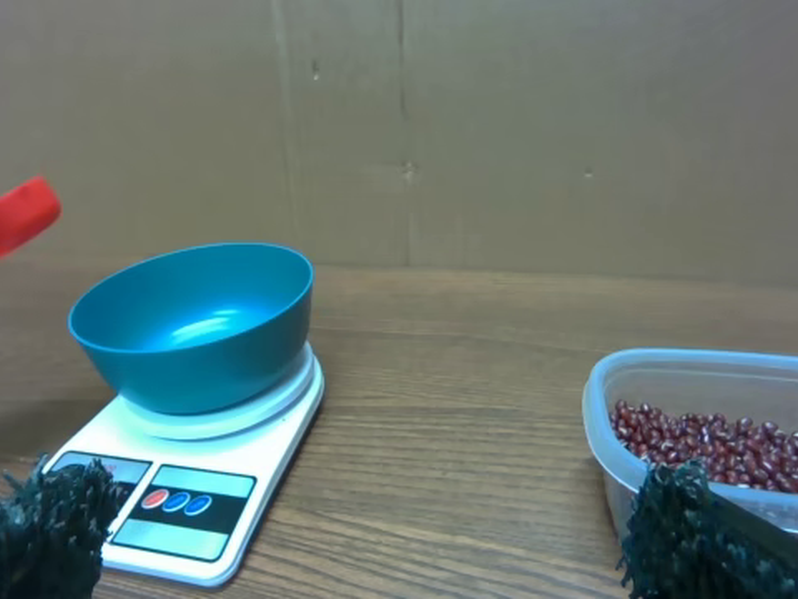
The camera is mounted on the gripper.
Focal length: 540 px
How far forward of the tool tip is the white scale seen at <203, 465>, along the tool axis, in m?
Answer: ~0.190 metres.
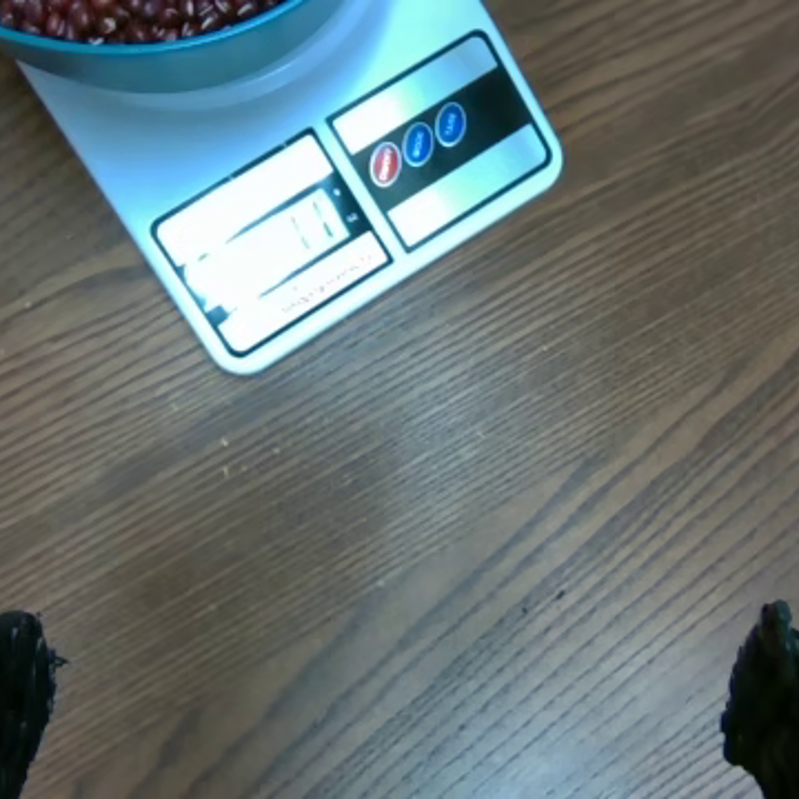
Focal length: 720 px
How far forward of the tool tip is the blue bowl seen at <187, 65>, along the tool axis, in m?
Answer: ~0.150 metres.
